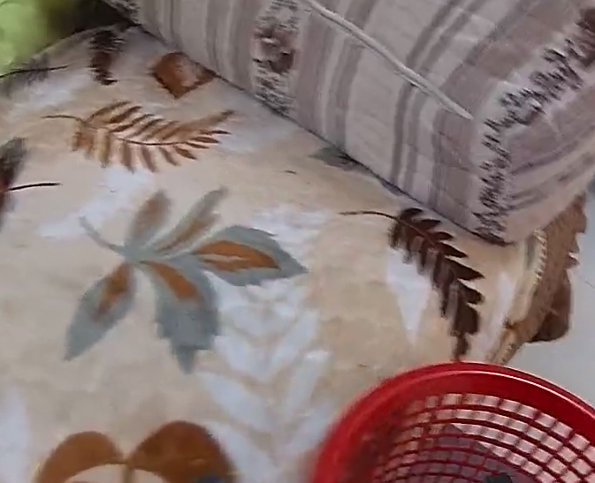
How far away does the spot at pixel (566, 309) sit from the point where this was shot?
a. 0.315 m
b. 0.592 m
b
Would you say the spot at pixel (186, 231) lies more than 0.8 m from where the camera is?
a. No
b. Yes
a
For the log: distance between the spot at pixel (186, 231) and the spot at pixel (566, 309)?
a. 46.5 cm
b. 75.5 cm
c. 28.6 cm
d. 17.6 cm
a
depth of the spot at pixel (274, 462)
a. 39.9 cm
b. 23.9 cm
b
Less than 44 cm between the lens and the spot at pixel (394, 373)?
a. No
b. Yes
b
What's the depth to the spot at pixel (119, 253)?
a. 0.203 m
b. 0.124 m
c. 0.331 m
c
